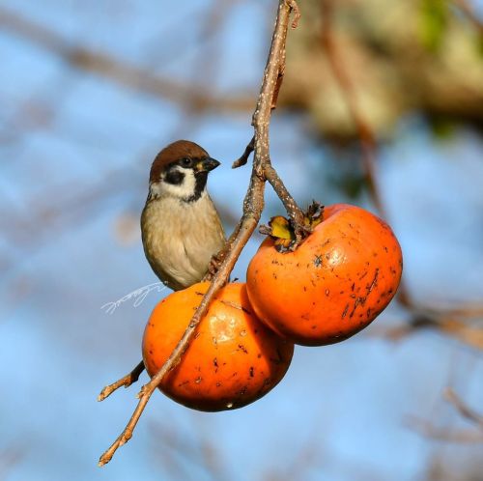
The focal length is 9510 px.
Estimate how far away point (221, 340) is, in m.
4.121
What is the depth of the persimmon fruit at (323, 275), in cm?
409.4
